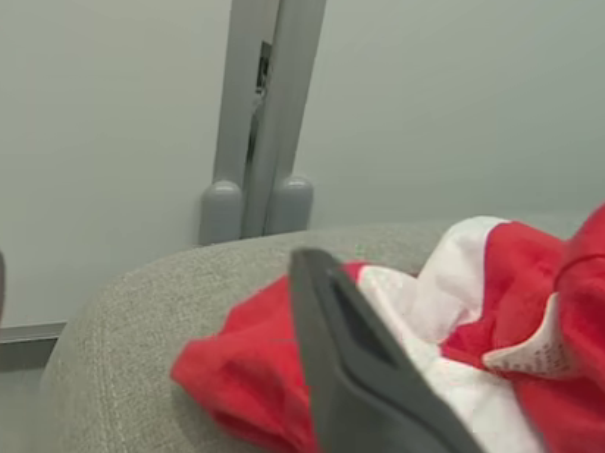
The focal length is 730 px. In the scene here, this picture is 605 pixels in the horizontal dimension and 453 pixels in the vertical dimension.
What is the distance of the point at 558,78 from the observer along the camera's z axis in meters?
0.741

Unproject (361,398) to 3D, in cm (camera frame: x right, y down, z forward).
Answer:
(0.6, 1.9, 8.5)

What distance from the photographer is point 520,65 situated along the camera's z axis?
71.7 centimetres

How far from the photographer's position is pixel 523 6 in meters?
0.683

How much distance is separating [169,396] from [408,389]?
0.233m

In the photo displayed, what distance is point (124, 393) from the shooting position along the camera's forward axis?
31.1 centimetres

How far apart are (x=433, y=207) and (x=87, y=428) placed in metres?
0.532

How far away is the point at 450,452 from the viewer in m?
0.080

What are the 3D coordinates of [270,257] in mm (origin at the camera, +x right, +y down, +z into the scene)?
(-17, 17, 389)

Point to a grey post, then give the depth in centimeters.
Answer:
(254, 5), 59.4 centimeters

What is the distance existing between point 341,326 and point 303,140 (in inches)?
23.23

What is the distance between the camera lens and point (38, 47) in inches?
21.08

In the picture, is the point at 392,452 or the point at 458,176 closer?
the point at 392,452

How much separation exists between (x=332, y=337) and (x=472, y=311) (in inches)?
8.24

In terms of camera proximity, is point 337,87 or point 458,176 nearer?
point 337,87

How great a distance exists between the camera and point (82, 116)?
58.0 centimetres

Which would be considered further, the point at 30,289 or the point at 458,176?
the point at 458,176

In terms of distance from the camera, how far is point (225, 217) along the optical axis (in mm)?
676
